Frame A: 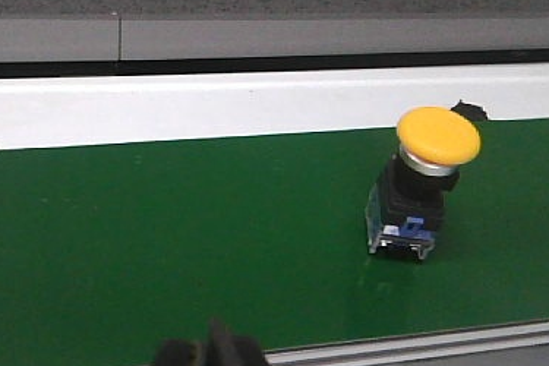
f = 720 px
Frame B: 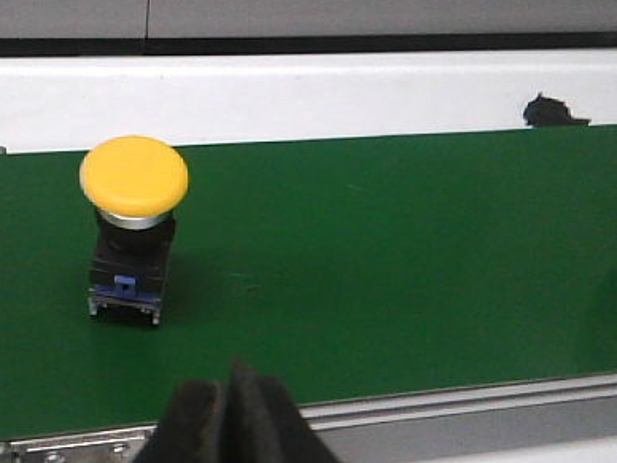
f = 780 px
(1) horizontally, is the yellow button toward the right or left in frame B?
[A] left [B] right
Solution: A
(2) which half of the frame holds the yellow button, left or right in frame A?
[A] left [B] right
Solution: B
